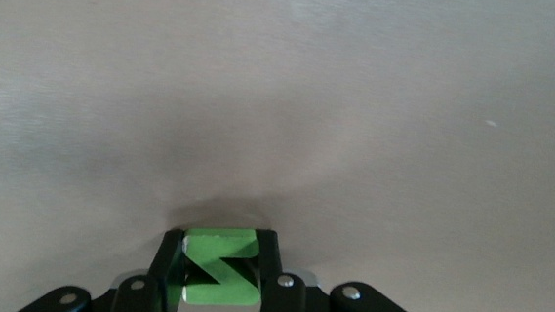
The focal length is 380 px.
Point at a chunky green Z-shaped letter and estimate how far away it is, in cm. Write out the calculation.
Location: (219, 251)
Endpoints: (222, 229), (222, 304)
Size in the image = 304 - 229 = 75 px
True size ~ 2.9 cm
Distance = focal length * true size / size in the image = 380 * 2.9 / 75 = 14.7 cm
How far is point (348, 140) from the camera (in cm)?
15.3
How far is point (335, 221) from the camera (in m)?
0.157
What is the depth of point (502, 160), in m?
0.155
